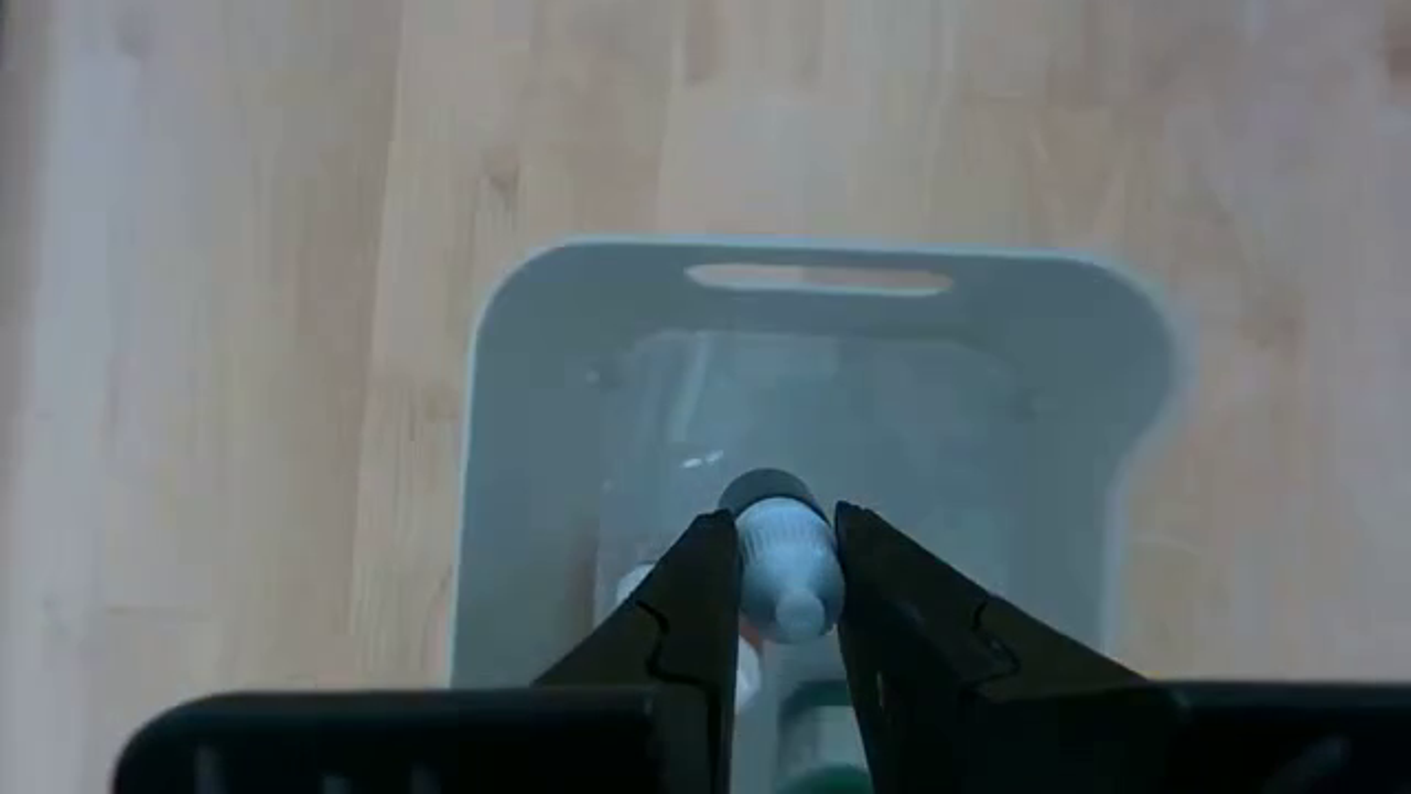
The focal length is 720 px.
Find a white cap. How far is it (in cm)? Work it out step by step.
Location: (790, 587)
Edges: (787, 498), (795, 641)
Apparent size = √((795 − 787)² + (641 − 498)²) = 143 px
Actual size ≈ 1.9 cm
Distance = focal length × actual size / apparent size = 720 × 1.9 / 143 = 9.6 cm
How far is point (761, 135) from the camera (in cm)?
21.8
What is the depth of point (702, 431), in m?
0.213
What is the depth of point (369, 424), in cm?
23.4
